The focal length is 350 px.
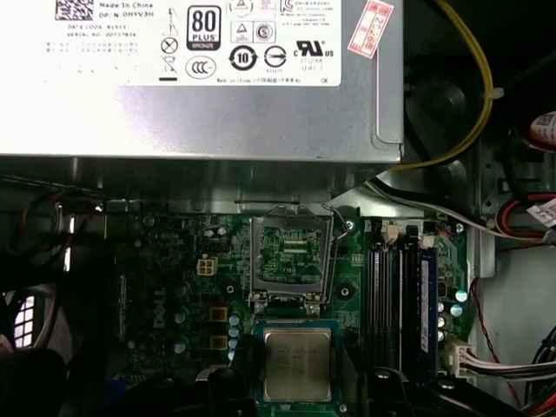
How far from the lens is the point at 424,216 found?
0.23m

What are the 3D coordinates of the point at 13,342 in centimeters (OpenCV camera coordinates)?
(-9.5, 4.7, 12.3)

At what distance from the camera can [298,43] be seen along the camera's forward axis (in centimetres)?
8.8

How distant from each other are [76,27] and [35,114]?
0.03 metres

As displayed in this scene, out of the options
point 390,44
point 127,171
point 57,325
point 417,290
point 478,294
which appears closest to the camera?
point 390,44

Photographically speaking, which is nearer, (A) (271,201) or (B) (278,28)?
(B) (278,28)

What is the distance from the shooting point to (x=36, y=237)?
0.535 feet

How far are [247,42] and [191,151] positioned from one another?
0.03m

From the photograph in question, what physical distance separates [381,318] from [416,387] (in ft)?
0.38

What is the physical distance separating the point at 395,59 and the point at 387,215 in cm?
15.8

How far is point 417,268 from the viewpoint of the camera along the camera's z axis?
0.21 metres

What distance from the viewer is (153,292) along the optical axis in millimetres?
227

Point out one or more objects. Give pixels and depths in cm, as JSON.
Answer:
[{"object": "cpu", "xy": [297, 363], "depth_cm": 14.9}]

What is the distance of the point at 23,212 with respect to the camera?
0.15m

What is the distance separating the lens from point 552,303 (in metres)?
0.24

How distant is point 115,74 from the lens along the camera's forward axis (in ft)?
0.29

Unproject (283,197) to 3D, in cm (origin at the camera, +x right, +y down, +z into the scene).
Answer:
(0.4, -0.9, 19.9)

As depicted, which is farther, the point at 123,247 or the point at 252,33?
the point at 123,247
